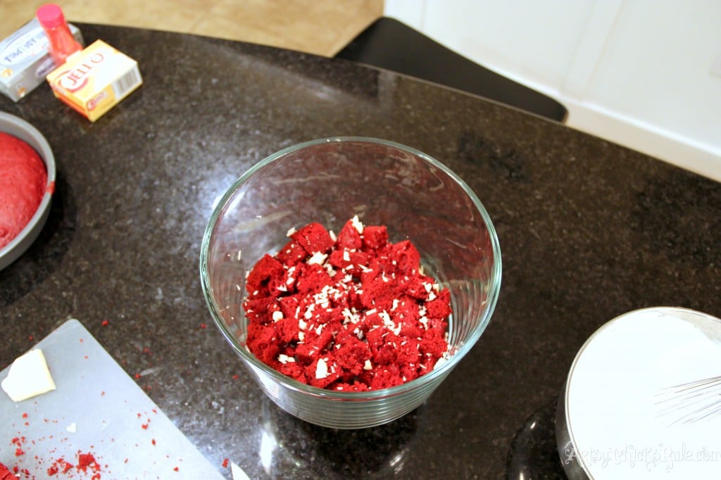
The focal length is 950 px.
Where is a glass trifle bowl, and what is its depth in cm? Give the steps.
Pixel: (331, 204)
Endpoints: (204, 243), (500, 267)
Size in the image = √((500 - 204)² + (267 - 243)²) = 297 px
True size ≈ 23.8 cm
Depth = focal length · true size / size in the image = 950 · 23.8 / 297 = 76.1 cm
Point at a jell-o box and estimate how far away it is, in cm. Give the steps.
Pixel: (95, 79)
Endpoints: (53, 91), (138, 67)
Size in the image = √((138 - 53)² + (91 - 67)²) = 88 px
True size ≈ 8.0 cm
Depth = focal length · true size / size in the image = 950 · 8.0 / 88 = 86.4 cm
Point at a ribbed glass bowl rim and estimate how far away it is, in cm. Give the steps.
Pixel: (368, 393)
Endpoints: (200, 266), (496, 294)
Size in the image = √((496 - 200)² + (294 - 266)²) = 297 px
True size ≈ 20.5 cm
Depth = focal length · true size / size in the image = 950 · 20.5 / 297 = 65.6 cm
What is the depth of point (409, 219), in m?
0.789
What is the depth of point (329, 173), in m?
0.782
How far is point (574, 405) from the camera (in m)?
0.676
